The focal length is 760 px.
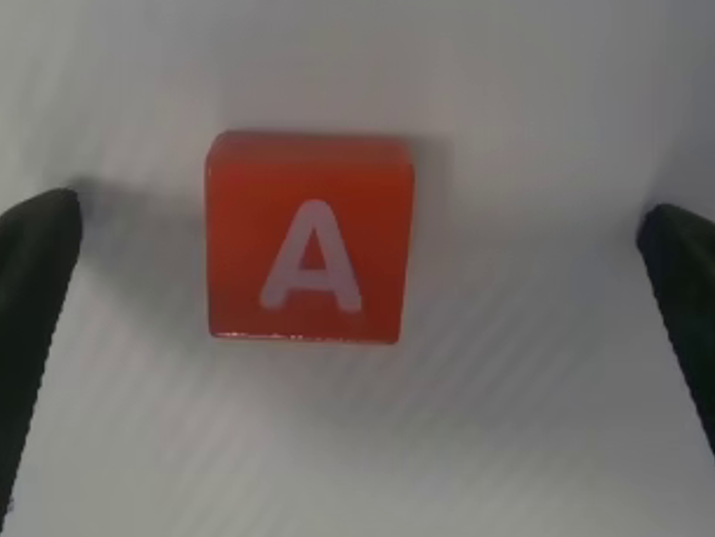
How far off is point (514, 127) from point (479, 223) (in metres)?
0.017

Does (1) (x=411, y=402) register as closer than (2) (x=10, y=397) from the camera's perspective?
No

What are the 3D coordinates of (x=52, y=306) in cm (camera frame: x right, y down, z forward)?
(-4.5, 0.6, 11.0)

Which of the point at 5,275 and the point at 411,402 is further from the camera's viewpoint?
the point at 411,402

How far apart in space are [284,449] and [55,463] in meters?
0.046

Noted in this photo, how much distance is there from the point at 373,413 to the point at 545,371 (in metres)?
0.033

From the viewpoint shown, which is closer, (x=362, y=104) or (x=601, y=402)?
(x=362, y=104)

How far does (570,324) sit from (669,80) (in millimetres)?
44

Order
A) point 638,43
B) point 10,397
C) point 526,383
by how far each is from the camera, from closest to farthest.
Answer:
1. point 10,397
2. point 638,43
3. point 526,383

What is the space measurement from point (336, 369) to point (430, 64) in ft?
0.187

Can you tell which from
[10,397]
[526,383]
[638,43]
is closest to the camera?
[10,397]

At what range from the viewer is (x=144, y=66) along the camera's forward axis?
11.6 cm

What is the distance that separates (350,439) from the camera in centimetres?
14.8

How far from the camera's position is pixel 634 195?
5.10 inches

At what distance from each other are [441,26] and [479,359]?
60 millimetres

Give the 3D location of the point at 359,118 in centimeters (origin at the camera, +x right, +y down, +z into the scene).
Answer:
(0.0, -2.4, 12.2)

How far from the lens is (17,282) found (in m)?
0.096

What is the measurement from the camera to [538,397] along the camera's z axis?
0.477 feet

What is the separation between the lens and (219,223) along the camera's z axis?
0.111 m

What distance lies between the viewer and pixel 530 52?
0.119 metres

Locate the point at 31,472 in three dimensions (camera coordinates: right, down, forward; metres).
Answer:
(-0.065, 0.041, 0.148)

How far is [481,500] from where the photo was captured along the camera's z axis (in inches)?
6.12

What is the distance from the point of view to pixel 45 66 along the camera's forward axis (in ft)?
0.378
